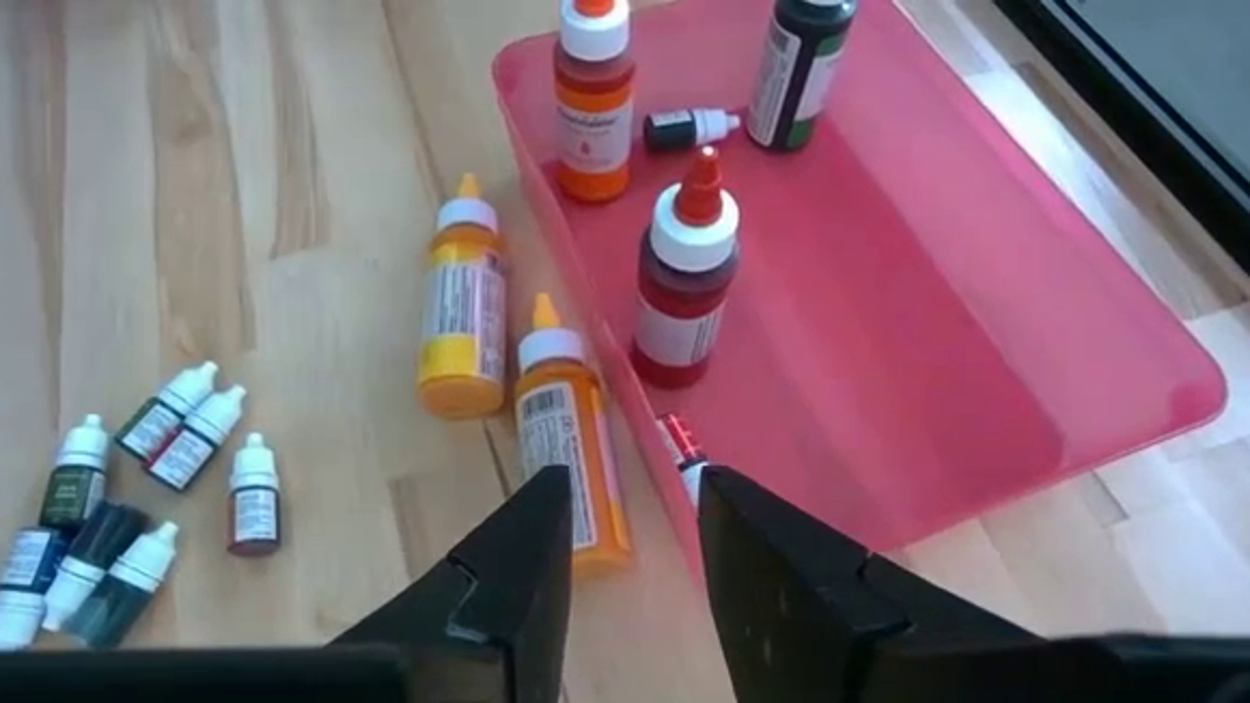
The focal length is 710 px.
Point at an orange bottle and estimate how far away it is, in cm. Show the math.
Location: (593, 65)
Edges: (557, 101), (632, 101)
Size in the image = 632 - 557 = 75 px
Physical size ≈ 3.2 cm
Depth = focal length * physical size / size in the image = 710 * 3.2 / 75 = 30.3 cm
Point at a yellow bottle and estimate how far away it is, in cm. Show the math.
Location: (559, 408)
Edges: (520, 442), (607, 425)
Size in the image = sqrt((607 - 520)^2 + (442 - 425)^2) = 89 px
Physical size ≈ 3.3 cm
Depth = focal length * physical size / size in the image = 710 * 3.3 / 89 = 26.3 cm
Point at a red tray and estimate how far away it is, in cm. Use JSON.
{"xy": [957, 356], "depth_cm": 30.7}
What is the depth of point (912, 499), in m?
0.279
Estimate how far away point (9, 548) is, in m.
0.275
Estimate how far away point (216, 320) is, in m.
0.322
